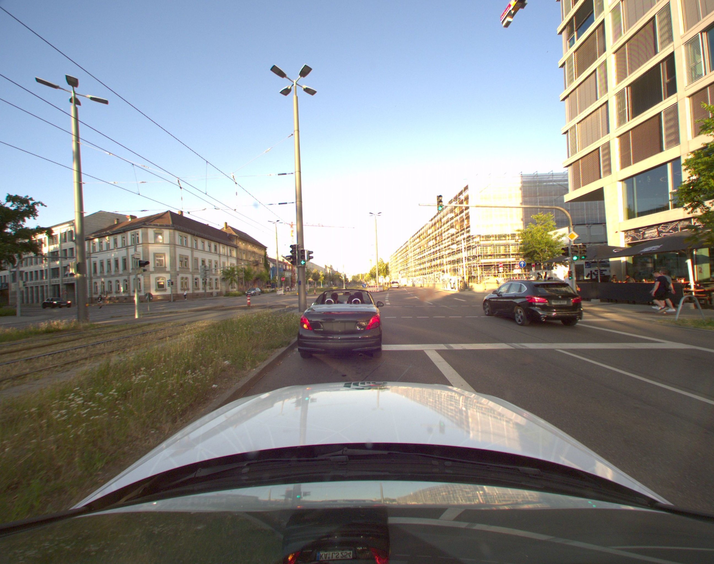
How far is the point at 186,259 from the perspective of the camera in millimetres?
48111

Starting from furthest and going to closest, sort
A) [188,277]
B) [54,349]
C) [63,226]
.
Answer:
1. [63,226]
2. [188,277]
3. [54,349]

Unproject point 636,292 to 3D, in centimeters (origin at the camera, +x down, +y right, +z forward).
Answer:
(56, 1356, 1319)

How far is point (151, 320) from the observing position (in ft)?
43.6

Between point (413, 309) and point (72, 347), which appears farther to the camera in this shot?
point (413, 309)

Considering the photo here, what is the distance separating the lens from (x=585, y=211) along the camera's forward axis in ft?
173

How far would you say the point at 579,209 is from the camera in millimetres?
52936

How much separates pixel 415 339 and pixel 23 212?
51.0 meters

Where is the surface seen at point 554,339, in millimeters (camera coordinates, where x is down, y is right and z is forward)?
(1511, 4924, 6853)

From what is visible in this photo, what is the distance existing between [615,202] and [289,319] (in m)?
24.9

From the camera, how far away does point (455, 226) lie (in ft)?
233

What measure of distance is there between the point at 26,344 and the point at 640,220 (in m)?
31.3

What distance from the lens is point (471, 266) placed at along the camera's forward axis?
5539 cm

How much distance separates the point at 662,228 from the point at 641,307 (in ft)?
30.4

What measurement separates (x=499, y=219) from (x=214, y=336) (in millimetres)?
56863

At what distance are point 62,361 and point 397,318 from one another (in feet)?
31.4

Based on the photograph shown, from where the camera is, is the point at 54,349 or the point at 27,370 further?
the point at 54,349

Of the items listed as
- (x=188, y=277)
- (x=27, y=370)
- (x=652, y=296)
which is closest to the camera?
(x=27, y=370)

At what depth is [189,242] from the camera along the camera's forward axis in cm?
4887

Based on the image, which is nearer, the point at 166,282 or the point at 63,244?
the point at 166,282

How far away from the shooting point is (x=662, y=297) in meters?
10.8

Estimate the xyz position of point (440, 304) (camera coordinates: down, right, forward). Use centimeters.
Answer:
(158, 520, 1771)

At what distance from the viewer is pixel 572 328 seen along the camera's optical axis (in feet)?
27.3
